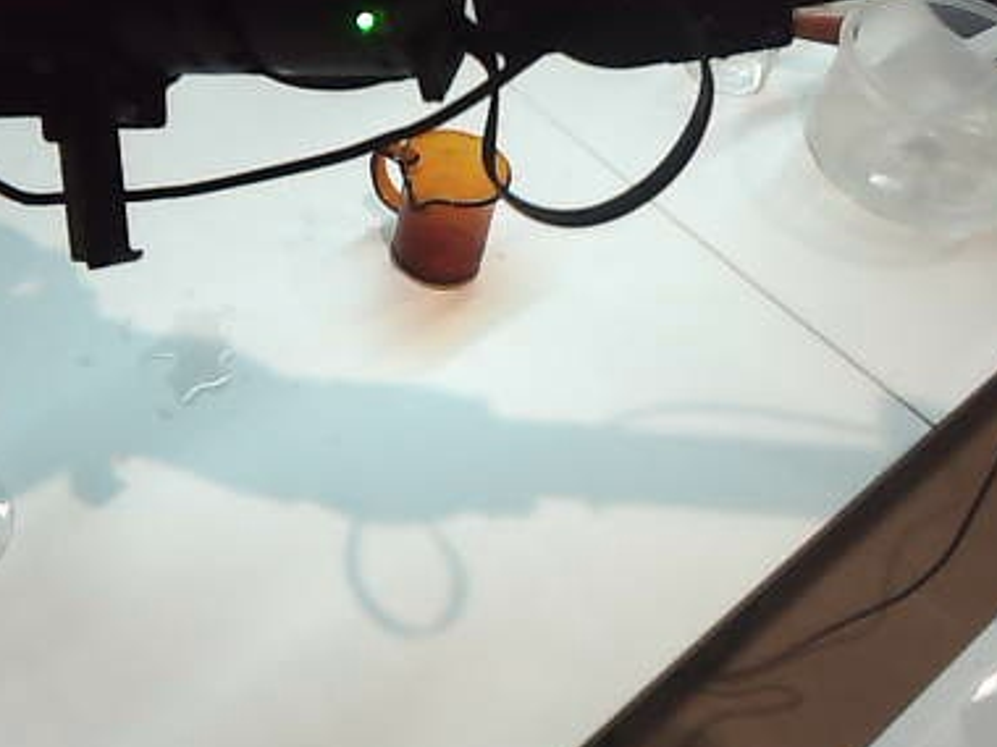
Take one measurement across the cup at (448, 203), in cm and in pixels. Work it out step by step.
Actual span ≈ 8.0 cm
Edges: (429, 132), (469, 278)
Span in pixels = √((469 - 429)² + (278 - 132)²) = 151 px
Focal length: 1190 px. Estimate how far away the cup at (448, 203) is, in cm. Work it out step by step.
Distance from the camera = focal length · actual span / span in pixels = 1190 · 8.0 / 151 = 63.0 cm
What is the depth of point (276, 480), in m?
0.56
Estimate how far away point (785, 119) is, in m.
0.79
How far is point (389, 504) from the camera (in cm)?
56.3
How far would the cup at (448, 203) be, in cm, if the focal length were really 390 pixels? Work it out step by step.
Distance from the camera = focal length · actual span / span in pixels = 390 · 8.0 / 151 = 20.7 cm
